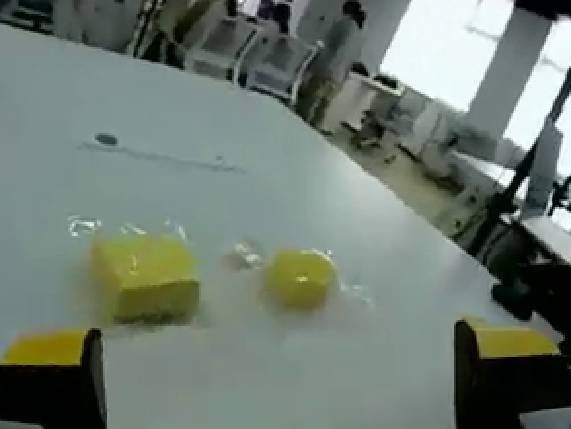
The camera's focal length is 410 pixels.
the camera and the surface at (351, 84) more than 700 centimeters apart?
no
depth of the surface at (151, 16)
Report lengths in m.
The camera is 3.377 meters from the surface at (151, 16).
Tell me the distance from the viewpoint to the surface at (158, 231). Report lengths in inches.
Close to 18.9 inches.
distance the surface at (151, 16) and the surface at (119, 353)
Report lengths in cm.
Estimated: 379.3 centimeters.
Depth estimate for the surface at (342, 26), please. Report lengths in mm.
Estimated at 3606 millimeters.
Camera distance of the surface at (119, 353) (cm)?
The camera is 31.0 centimeters from the surface at (119, 353).
